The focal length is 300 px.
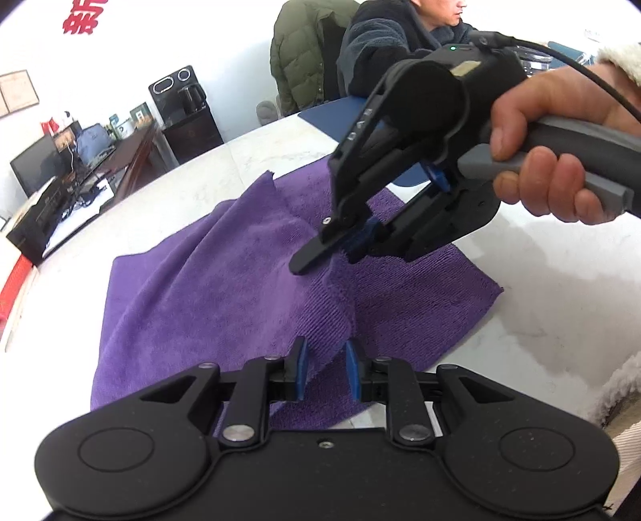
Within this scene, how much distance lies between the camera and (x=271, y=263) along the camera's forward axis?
282mm

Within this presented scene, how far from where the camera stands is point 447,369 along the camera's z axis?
0.095m

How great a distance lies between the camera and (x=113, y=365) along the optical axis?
238mm

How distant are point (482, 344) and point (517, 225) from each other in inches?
5.62

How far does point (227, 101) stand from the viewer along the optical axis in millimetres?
1594

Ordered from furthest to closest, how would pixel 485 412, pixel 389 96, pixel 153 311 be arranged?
pixel 153 311, pixel 389 96, pixel 485 412

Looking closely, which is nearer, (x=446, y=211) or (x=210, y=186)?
(x=446, y=211)

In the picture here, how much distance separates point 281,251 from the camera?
0.290m

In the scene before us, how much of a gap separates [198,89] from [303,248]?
1.738 metres

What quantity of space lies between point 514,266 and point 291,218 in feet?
0.738

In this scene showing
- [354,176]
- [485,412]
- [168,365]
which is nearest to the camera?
[485,412]

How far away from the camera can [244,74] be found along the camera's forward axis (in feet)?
4.991

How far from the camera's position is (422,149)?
0.166m

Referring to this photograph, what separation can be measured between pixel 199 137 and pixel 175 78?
1.428ft

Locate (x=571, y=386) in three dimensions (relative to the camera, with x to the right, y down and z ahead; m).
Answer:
(0.171, 0.074, 0.154)

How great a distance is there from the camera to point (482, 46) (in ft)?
0.451

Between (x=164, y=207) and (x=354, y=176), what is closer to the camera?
(x=354, y=176)

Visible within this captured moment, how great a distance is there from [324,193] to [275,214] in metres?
0.062

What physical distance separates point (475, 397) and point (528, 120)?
0.149 metres

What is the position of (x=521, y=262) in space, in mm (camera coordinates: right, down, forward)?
(171, -17, 231)

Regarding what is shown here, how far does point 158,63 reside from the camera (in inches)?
49.22

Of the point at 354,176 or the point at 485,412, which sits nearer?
the point at 485,412

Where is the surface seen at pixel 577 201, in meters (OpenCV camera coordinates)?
(0.125, -0.041, 0.111)
